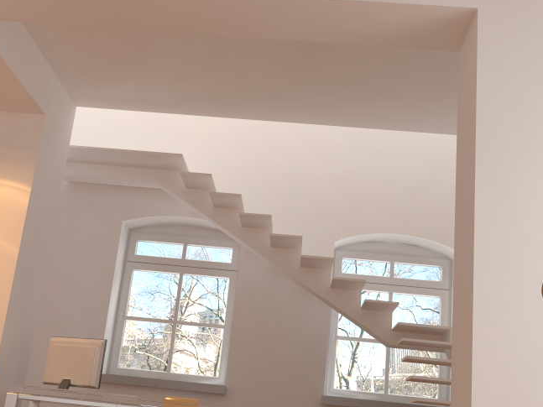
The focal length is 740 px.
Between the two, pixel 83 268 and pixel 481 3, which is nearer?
pixel 481 3

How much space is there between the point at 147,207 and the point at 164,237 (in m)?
0.44

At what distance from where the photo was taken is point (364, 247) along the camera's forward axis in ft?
27.0

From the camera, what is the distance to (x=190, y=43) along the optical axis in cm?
571

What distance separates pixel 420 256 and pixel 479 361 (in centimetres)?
460

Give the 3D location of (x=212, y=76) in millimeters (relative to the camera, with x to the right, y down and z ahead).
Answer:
(-492, -1060, 6223)

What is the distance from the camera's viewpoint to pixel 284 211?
801 cm

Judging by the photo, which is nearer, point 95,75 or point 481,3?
point 481,3

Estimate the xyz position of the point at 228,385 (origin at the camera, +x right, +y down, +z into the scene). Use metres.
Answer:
(-0.43, 1.83, 7.47)

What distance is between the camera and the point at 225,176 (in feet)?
26.7

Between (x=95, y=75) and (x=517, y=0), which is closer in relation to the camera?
(x=517, y=0)

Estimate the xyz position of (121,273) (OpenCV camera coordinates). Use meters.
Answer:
(-1.65, 0.77, 8.16)

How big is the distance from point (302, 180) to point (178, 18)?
12.2ft

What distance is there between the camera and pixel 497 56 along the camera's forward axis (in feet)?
13.5

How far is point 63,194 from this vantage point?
813 cm

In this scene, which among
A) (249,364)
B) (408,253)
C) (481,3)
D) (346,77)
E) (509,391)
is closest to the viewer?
(509,391)

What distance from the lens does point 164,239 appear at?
27.2 feet

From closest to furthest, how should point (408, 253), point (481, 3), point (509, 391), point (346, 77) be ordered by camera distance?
1. point (509, 391)
2. point (481, 3)
3. point (346, 77)
4. point (408, 253)

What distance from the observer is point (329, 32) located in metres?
4.60

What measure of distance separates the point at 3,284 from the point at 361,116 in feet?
11.0

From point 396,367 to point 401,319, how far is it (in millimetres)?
619

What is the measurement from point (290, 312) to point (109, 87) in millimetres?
2911

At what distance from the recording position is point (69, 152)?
285 inches
